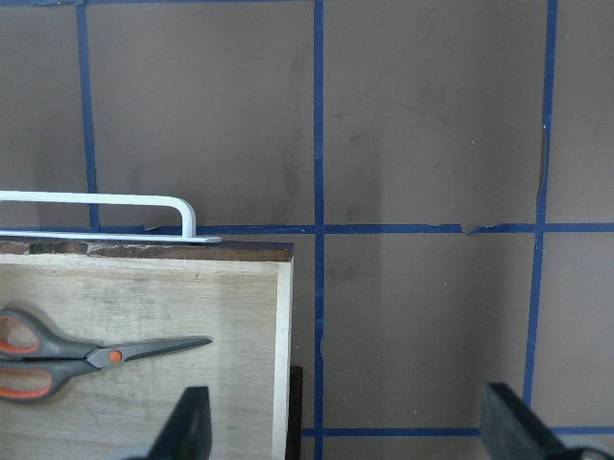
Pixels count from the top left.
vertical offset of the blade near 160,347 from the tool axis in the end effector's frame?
5.5 centimetres down.
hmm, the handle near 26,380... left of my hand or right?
Left.
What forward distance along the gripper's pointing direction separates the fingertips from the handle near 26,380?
20.0 centimetres.
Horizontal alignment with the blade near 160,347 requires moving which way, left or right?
Left.
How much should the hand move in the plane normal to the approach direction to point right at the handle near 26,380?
24.7 centimetres left and 8.5 centimetres down.
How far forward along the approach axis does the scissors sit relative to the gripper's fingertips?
19.1 centimetres.
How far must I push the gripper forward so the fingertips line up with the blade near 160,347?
19.5 centimetres.
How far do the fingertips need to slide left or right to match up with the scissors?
22.9 centimetres left.
